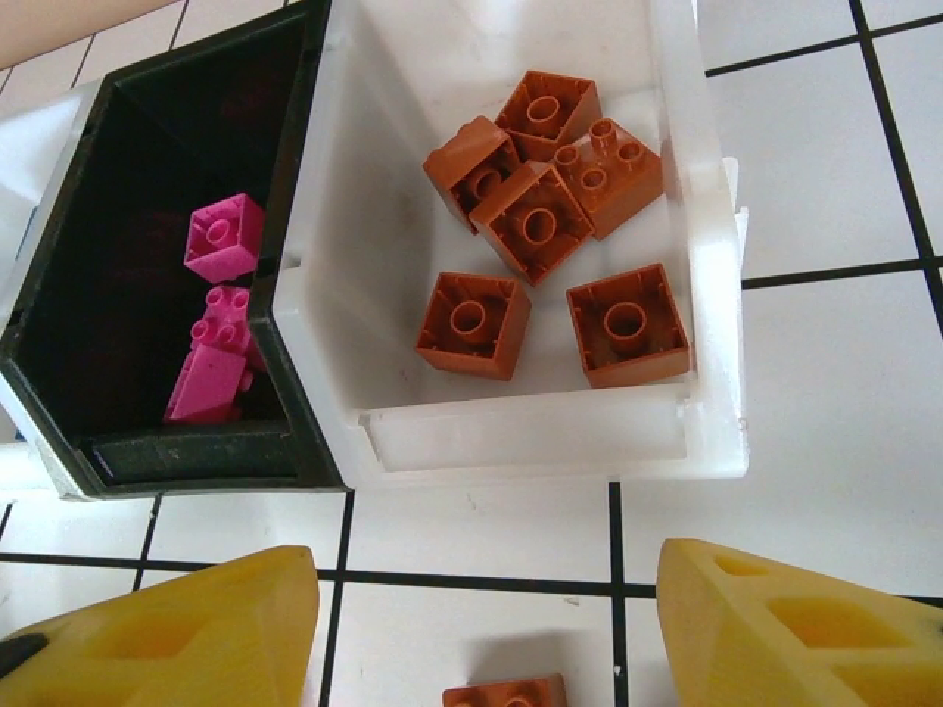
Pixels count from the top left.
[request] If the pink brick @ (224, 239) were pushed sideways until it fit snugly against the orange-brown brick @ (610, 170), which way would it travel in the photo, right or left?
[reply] right
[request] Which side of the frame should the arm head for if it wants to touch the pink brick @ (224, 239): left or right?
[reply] left
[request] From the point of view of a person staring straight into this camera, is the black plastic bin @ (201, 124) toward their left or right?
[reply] right
